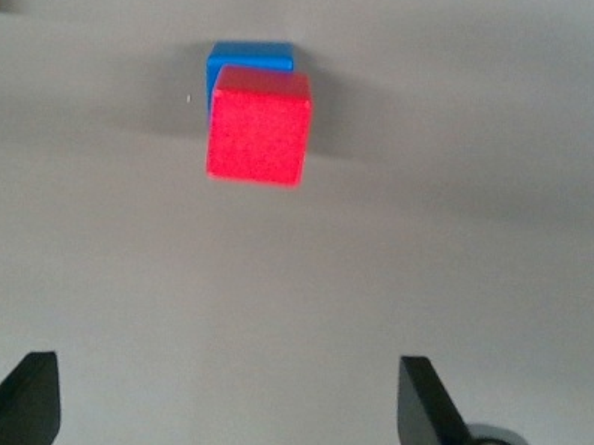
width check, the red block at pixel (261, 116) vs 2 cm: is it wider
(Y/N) Y.
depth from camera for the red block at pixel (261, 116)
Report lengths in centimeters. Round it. 29 cm.
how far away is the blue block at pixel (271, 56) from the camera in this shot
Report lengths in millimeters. 339 mm.
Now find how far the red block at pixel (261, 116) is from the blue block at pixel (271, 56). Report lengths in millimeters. 65 mm.
